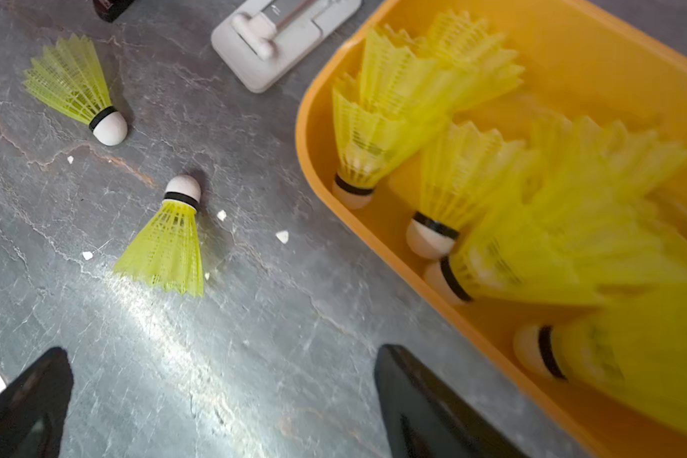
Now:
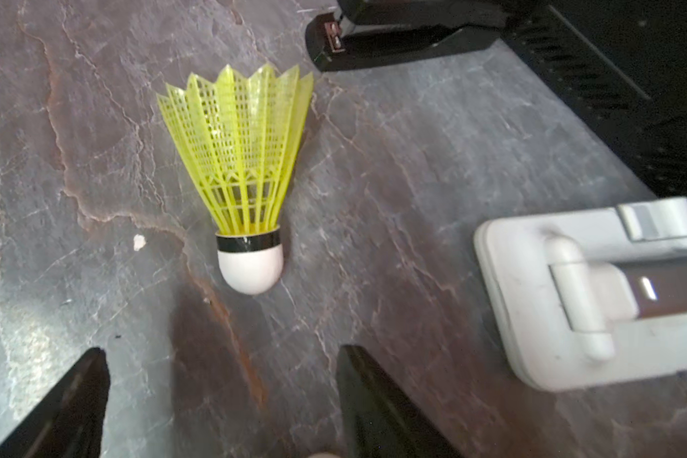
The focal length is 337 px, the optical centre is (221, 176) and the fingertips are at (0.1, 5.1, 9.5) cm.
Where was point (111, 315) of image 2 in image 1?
[75, 194]
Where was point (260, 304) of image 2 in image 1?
[132, 146]
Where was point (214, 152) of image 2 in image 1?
[54, 93]
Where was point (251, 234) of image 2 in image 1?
[95, 114]
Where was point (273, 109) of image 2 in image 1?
[63, 59]
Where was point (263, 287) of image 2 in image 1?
[122, 135]
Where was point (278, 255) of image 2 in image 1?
[118, 116]
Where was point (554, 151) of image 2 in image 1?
out of view
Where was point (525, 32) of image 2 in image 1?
out of view
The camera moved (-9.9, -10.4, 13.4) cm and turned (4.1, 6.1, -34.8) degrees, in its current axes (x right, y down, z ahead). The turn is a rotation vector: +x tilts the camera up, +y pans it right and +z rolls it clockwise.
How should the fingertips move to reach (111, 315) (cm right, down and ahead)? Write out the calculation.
Same point in image 1: (75, 194)
Lens distortion: small
With the camera's turn undone = (75, 194) rotated by (-4.1, -6.1, 34.8) degrees = (43, 116)
Parallax in y = 116 - 315 = -199 px
Pixels from centre = 116 - 176 = -60 px
Depth = (focal length * move down - pixels from centre * move ahead) / parallax = (337 * (-10.4) - (-60) * 13.4) / (-199) = (-3504.8 - (-804)) / (-199) = -2700.8 / (-199) = 13.6 cm
Right of the camera ≈ -4.4 cm
Down from the camera ≈ 5.2 cm
Offset = (right, down, depth) - fingertips = (-4.4, 5.2, 13.6) - (0.1, 5.1, 9.5) = (-4.5, 0.1, 4.1) cm
If I closed now, would that point be between the fingertips? no
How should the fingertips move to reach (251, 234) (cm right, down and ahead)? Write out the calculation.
Same point in image 1: (95, 114)
Lens distortion: small
With the camera's turn undone = (95, 114) rotated by (-4.1, -6.1, 34.8) degrees = (110, 63)
Parallax in y = 63 - 234 = -171 px
Pixels from centre = 63 - 176 = -113 px
Depth = (focal length * move down - pixels from centre * move ahead) / parallax = (337 * (-10.4) - (-113) * 13.4) / (-171) = (-3504.8 - (-1514.2)) / (-171) = -1990.6 / (-171) = 11.6 cm
Right of the camera ≈ 1.0 cm
Down from the camera ≈ 1.8 cm
Offset = (right, down, depth) - fingertips = (1.0, 1.8, 11.6) - (0.1, 5.1, 9.5) = (0.9, -3.3, 2.1) cm
If I closed now, would that point be between the fingertips? no
